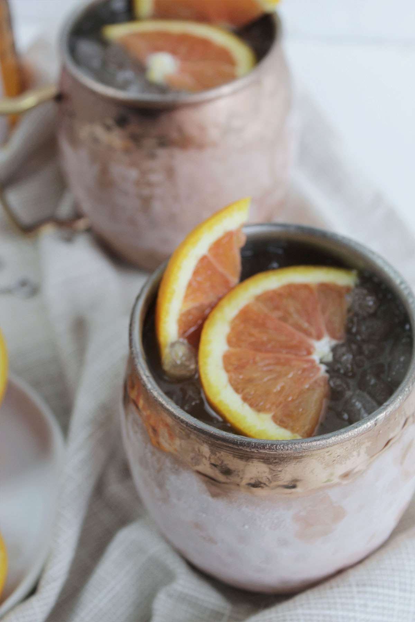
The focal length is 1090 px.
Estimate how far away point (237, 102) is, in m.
0.387
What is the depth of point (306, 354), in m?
0.308
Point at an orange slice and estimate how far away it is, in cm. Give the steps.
Location: (275, 349)
Endpoints: (239, 430), (311, 266)
Apparent size = sqrt((311 - 239)^2 + (430 - 266)^2) = 179 px
True size ≈ 5.1 cm
Distance = focal length * true size / apparent size = 1090 * 5.1 / 179 = 31.1 cm
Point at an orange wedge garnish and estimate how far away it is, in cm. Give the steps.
Location: (199, 278)
Endpoints: (162, 363), (241, 199)
Apparent size = sqrt((241 - 162)^2 + (363 - 199)^2) = 182 px
True size ≈ 5.2 cm
Distance = focal length * true size / apparent size = 1090 * 5.2 / 182 = 31.1 cm
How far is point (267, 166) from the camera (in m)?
0.409
